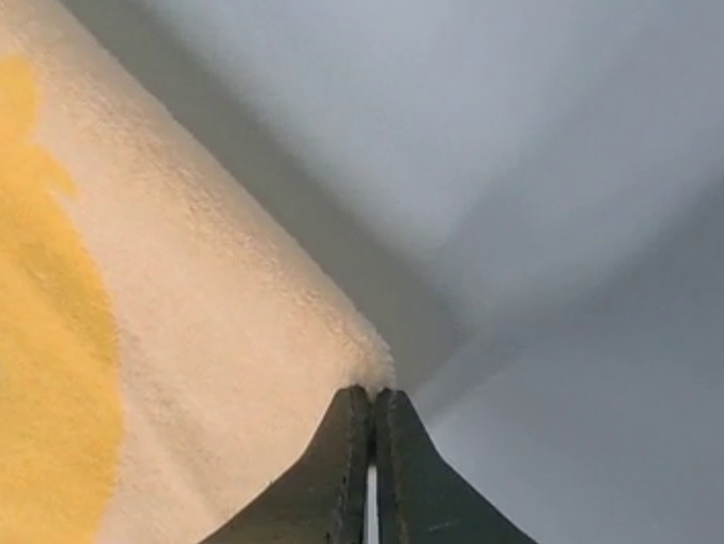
**Question:** Taking depth into account, what's the distance between the point at (324, 340) and the point at (399, 5) (inches)? Answer in a sentence.
**Answer:** In the real scene, the point at (324, 340) and the point at (399, 5) are separated by 2.5 inches, point to point.

**Question:** Taking depth into account, what's the distance between the point at (52, 46) and the point at (164, 397) (inches)? Answer in a sentence.
**Answer:** In the real scene, the point at (52, 46) and the point at (164, 397) are separated by 3.1 inches, point to point.

**Question:** Taking depth into account, what's the distance between the point at (230, 74) and the point at (401, 295) (inches)? Answer in a sentence.
**Answer:** In the real scene, the point at (230, 74) and the point at (401, 295) are separated by 2.2 inches, point to point.

**Question:** How far does the camera sit from the point at (401, 295) (inches)? Answer in a sentence.
**Answer:** The point at (401, 295) lies at roughly 6.2 inches from the camera.

**Question:** Of the two, the point at (164, 397) and the point at (324, 340), which one is farther back? Answer in a sentence.
**Answer:** Seen from the camera, of the point at (164, 397) and the point at (324, 340) the further one is the point at (164, 397).

**Question:** Am I right that the point at (399, 5) is closer to the camera than the point at (52, 46), or not?
**Answer:** yep

**Question:** I'm checking: the point at (442, 223) further than 4 inches from the camera?
**Answer:** yep

**Question:** I need to know if the point at (230, 74) is closer than 5 inches to the camera.
**Answer:** nope

